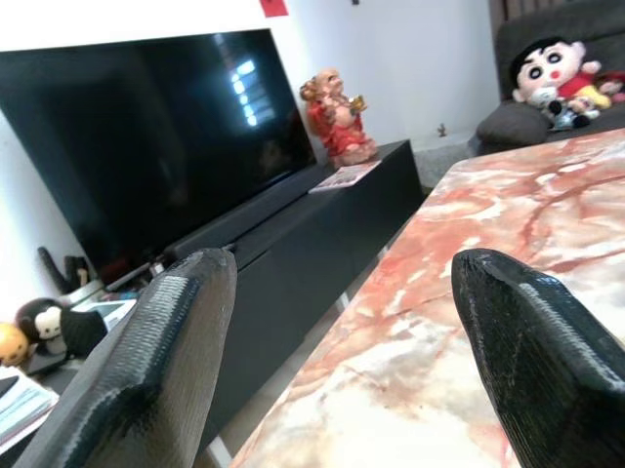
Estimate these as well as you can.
[request] Let me know the depth of point (387,378). [cm] Format: JSON
[reply] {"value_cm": 26.5}
[request] Estimate the distance from the camera to point (518,399). [cm] Format: JSON
[reply] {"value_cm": 7.3}
[request] is the camera less than 23 cm away from point (410,300)
Format: JSON
[reply] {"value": false}
[request] What's the camera depth reading for point (223,312)? [cm] Format: JSON
[reply] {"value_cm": 9.0}
[request] Which one is deeper in the image, point (321,425) or point (396,292)? Format: JSON
[reply] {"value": "point (396,292)"}
[request] the depth at point (403,386)? [cm] Format: JSON
[reply] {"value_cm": 25.4}
